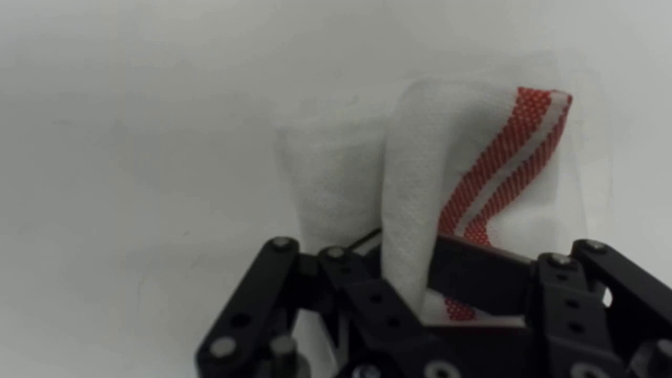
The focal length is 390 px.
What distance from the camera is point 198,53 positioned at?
6.41 inches

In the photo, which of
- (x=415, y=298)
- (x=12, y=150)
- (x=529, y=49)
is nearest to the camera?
(x=415, y=298)

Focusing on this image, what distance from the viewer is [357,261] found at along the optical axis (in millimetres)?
121

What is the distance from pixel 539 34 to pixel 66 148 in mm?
218

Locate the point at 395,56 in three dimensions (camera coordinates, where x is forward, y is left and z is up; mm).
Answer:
(175, -26, 61)

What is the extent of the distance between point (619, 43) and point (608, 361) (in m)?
0.177

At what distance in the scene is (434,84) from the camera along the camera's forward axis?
0.145 meters

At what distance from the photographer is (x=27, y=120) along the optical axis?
0.157 meters

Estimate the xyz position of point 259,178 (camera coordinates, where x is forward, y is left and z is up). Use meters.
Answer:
(0.173, 0.035, 0.005)

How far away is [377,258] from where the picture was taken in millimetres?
140

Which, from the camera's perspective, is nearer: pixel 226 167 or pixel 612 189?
pixel 226 167

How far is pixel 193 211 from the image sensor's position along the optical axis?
6.73 inches

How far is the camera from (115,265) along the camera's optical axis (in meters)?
0.169

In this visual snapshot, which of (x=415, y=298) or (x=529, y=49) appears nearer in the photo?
(x=415, y=298)

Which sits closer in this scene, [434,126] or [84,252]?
[434,126]

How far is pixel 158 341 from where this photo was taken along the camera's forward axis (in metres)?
0.176

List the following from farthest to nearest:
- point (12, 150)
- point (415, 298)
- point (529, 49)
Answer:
point (529, 49), point (12, 150), point (415, 298)

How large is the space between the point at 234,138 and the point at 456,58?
0.108m

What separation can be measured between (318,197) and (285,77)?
0.180 feet

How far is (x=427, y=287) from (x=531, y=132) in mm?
76

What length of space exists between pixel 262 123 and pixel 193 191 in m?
0.043

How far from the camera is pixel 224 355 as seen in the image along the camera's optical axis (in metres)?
0.083

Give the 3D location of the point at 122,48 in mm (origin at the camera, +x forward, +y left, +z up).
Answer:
(158, 89, 59)
